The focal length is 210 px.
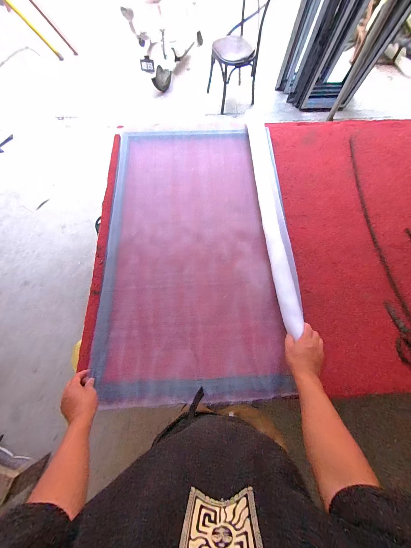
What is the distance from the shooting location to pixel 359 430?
659mm

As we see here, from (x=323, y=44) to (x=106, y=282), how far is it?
9.133ft

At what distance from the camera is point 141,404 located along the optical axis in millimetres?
653

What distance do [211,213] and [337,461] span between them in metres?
0.815

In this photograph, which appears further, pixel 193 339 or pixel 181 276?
pixel 181 276

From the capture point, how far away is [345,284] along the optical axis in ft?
2.608

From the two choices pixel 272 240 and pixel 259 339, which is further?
pixel 272 240

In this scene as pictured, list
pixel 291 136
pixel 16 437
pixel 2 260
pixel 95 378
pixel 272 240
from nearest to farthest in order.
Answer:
1. pixel 95 378
2. pixel 272 240
3. pixel 291 136
4. pixel 16 437
5. pixel 2 260

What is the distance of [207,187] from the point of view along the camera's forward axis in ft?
3.048

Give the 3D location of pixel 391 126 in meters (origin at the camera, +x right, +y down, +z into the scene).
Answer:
(0.945, -0.752, 1.023)

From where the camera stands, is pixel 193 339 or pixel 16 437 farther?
pixel 16 437

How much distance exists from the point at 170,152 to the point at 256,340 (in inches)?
36.02

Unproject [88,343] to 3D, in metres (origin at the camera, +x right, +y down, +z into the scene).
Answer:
(-0.394, 0.233, 0.728)

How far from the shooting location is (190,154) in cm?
99.2

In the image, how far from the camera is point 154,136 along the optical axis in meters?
1.025

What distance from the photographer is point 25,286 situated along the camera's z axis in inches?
68.41

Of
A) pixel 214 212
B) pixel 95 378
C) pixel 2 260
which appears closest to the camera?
pixel 95 378

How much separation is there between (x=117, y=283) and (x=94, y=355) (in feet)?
0.820

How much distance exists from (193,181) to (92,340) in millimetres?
748

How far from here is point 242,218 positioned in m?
0.862

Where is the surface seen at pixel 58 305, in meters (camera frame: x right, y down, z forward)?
(-1.179, 0.247, 1.748)

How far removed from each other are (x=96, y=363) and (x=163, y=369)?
0.716 ft

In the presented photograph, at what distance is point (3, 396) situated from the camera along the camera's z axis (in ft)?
4.822
